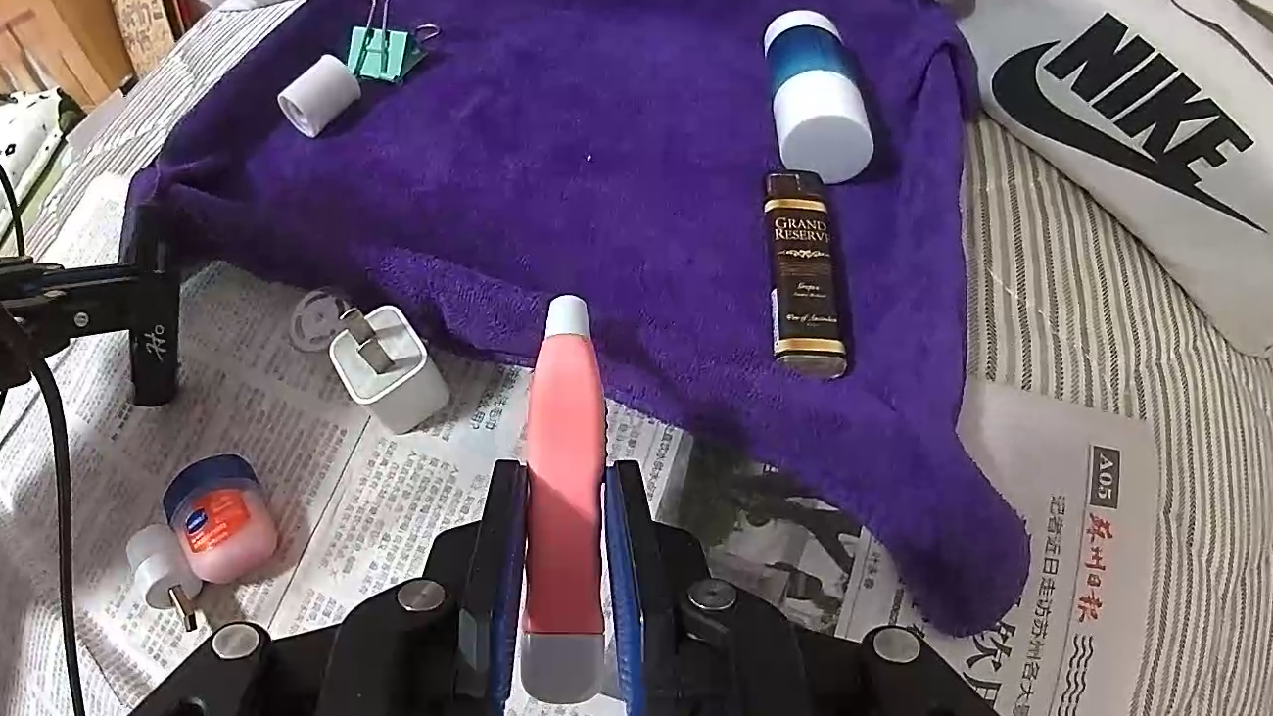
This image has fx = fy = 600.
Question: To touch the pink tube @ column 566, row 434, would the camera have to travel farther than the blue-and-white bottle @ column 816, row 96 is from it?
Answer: no

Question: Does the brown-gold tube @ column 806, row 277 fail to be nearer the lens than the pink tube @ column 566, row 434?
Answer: yes

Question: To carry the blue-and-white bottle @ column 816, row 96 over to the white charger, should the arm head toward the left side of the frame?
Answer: yes

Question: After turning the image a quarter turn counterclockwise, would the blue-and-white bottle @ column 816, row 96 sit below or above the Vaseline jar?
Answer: above

